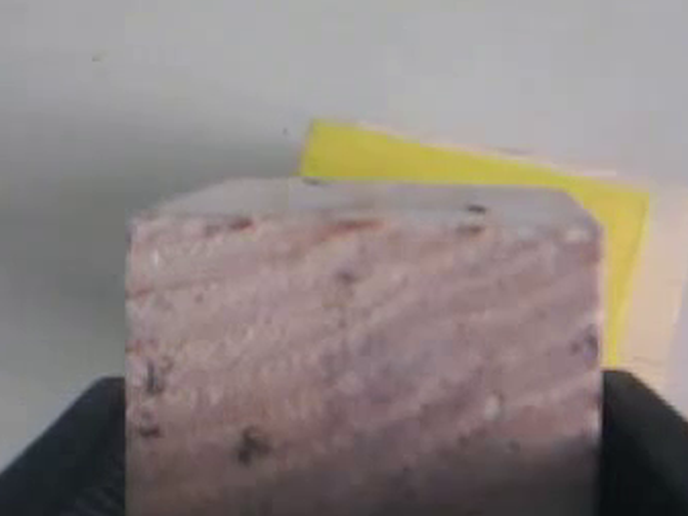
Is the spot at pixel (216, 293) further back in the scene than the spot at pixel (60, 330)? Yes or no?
No
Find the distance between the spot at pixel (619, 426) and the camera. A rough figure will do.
0.10 m
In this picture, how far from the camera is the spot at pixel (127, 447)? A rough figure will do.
0.10 m
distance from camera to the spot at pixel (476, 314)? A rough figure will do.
0.10 m
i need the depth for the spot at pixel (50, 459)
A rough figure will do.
0.10 m
